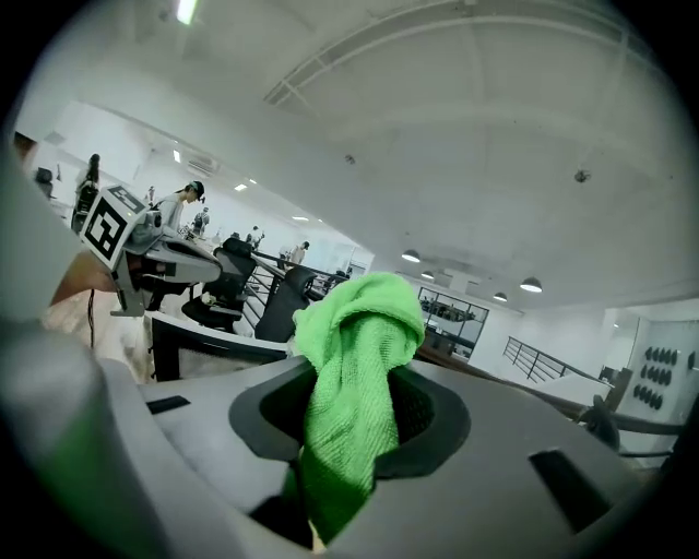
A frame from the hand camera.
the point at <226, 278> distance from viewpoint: 162.2 cm
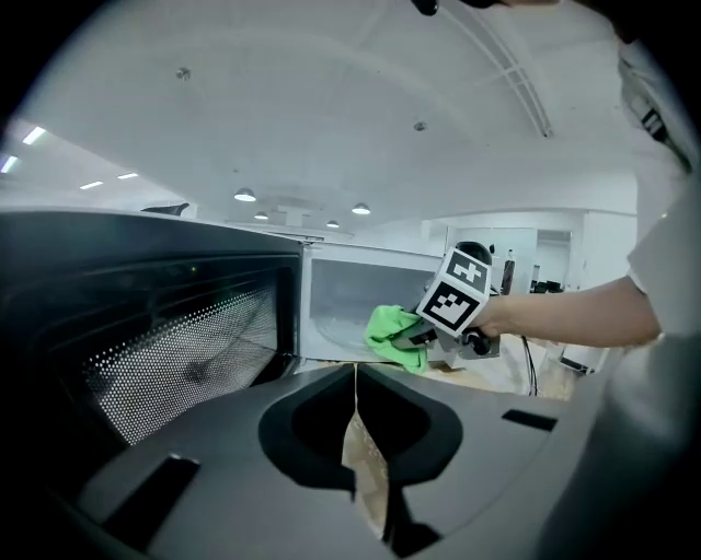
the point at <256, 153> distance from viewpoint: 269.4 cm
